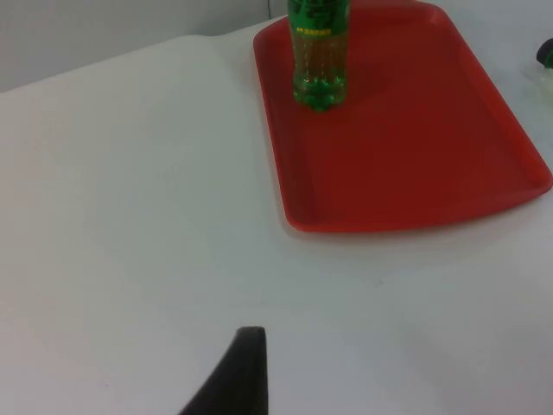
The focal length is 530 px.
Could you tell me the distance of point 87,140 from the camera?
61.2 centimetres

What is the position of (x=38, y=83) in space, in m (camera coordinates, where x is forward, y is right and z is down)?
(0.694, -0.313, -0.173)

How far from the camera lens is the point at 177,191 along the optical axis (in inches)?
21.62

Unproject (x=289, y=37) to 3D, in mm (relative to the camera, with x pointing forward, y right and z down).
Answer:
(702, 12, -236)

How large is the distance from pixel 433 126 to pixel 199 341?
0.339 m

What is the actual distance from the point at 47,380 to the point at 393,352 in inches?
10.86

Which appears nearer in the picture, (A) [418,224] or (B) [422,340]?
(B) [422,340]

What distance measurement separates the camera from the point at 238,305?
457 millimetres

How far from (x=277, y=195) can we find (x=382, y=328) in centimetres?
17.5

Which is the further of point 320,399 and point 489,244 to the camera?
point 489,244

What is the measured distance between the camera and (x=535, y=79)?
24.54 inches

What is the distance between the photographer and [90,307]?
467mm

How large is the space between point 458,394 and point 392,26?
0.496 m

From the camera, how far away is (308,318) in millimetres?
444

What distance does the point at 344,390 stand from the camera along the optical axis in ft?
1.321

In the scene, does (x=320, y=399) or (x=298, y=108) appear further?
(x=298, y=108)

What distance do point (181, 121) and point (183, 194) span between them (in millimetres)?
117

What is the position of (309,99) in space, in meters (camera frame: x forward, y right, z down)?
(0.602, 0.034, -0.133)

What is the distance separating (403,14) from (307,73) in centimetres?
21.4

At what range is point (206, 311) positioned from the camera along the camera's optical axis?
17.92 inches

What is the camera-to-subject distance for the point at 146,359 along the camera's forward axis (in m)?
0.431

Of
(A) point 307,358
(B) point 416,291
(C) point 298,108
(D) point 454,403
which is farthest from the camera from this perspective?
(C) point 298,108

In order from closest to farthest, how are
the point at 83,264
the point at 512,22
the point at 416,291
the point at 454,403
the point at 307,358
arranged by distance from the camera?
the point at 454,403 < the point at 307,358 < the point at 416,291 < the point at 83,264 < the point at 512,22
